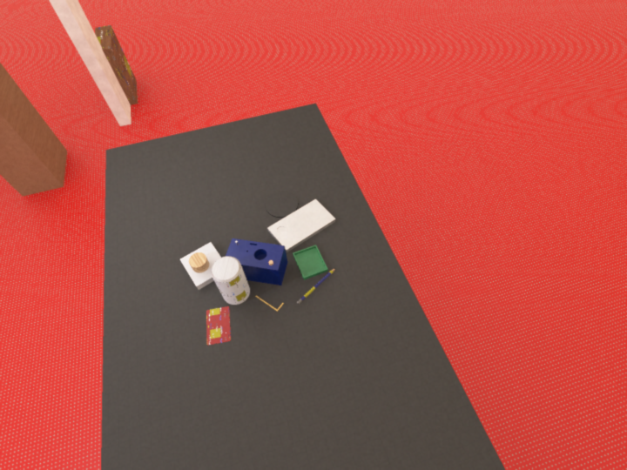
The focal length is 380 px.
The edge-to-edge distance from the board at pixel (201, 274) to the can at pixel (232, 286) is 3.1 cm.
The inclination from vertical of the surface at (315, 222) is 90 degrees.
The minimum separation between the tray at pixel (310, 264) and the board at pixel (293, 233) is 1.7 cm.
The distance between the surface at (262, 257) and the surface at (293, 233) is 12.7 cm.
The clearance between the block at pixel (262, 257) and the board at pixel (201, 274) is 0.7 cm.
